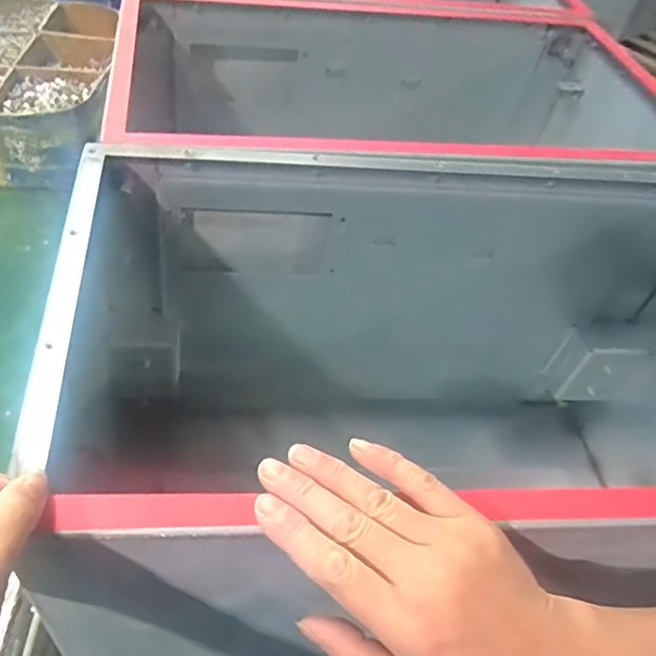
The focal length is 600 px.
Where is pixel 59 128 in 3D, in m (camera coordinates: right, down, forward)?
(-0.376, -0.278, 0.833)

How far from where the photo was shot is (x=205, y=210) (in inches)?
19.04

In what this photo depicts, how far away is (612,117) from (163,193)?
0.56 meters

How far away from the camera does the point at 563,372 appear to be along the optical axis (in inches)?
25.52

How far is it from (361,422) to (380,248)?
0.24 metres

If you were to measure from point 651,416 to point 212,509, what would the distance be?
562 millimetres

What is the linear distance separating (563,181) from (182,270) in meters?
0.32

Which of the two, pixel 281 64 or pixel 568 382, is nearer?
pixel 568 382

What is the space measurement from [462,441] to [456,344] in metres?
0.15

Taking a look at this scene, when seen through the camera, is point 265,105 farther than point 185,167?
Yes

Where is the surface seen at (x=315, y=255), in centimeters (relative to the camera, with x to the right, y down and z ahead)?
(-1.2, -6.2, 53.1)

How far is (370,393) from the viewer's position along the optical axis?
2.198ft

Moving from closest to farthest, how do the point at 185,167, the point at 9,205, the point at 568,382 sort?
the point at 185,167 → the point at 568,382 → the point at 9,205

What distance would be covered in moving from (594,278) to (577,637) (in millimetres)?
439

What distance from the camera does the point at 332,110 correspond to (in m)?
0.79

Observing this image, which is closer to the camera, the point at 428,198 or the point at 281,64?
the point at 428,198

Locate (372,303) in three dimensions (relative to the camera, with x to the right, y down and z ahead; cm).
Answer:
(4.1, -2.2, 58.6)

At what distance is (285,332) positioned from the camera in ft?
1.94

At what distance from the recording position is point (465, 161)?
49.7 cm

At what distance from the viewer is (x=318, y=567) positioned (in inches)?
9.20

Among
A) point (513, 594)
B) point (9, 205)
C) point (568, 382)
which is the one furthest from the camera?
point (9, 205)

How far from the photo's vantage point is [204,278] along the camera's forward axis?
536 millimetres

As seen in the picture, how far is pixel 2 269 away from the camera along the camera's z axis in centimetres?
79.7
